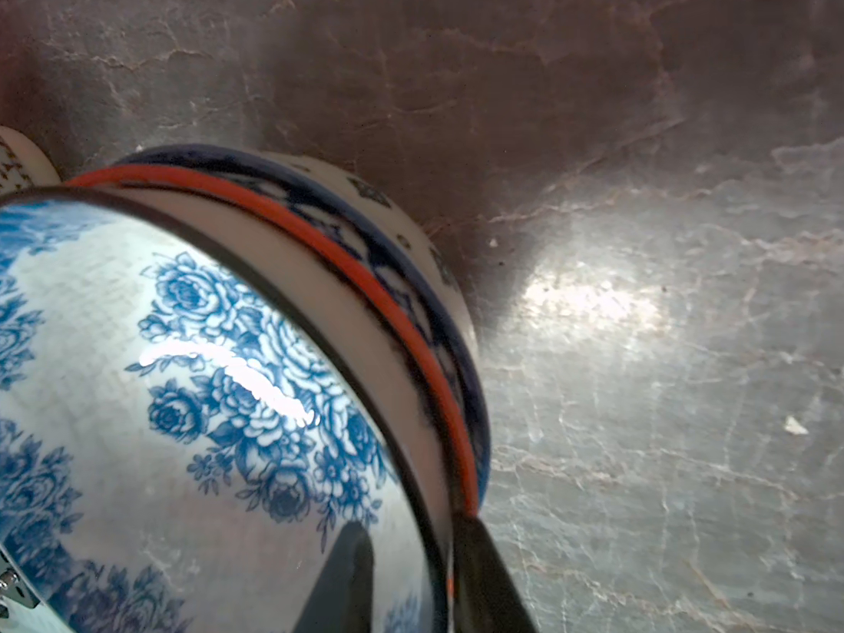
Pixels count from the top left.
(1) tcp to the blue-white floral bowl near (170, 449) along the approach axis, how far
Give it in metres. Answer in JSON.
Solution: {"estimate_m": 0.045}
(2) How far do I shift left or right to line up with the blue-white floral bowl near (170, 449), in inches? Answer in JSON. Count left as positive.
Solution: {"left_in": 2.6}
